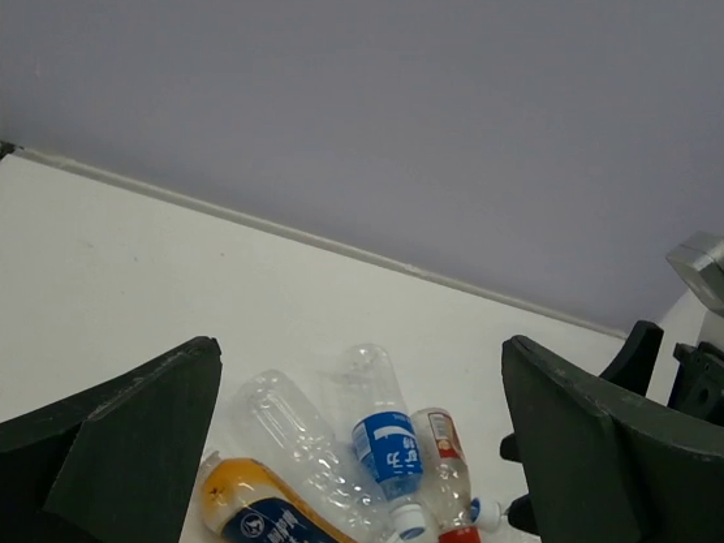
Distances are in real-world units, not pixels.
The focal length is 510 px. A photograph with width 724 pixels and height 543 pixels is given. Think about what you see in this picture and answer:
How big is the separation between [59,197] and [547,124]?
671 mm

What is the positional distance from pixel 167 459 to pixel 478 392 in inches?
24.75

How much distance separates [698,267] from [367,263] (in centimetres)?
62.4

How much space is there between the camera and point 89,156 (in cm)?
73.0

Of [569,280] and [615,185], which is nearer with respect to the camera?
[615,185]

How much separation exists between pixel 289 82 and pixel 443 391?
0.456 metres

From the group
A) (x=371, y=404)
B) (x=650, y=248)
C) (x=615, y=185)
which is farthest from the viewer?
(x=650, y=248)

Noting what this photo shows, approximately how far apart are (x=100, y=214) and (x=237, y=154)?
0.201 m

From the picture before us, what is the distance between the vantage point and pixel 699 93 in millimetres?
734

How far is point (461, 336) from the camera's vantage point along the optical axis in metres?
0.780

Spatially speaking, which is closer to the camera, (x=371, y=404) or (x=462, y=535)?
(x=462, y=535)

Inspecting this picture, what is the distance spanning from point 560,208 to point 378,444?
55.3 centimetres

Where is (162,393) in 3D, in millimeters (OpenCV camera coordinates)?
(-43, 26, 110)

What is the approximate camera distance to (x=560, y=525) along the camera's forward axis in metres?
0.103

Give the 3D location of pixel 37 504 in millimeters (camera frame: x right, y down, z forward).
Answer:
(-45, 32, 70)

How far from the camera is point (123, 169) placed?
29.38 inches

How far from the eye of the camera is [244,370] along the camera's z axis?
55.3 centimetres

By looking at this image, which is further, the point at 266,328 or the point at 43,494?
the point at 266,328

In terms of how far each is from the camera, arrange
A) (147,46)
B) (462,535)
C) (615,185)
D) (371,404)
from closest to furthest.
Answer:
(462,535) → (371,404) → (147,46) → (615,185)

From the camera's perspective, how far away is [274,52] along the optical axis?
25.99 inches

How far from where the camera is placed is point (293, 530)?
1.244ft

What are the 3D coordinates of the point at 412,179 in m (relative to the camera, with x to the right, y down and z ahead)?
(0.078, -0.143, 0.793)

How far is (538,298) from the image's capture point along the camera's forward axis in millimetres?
984
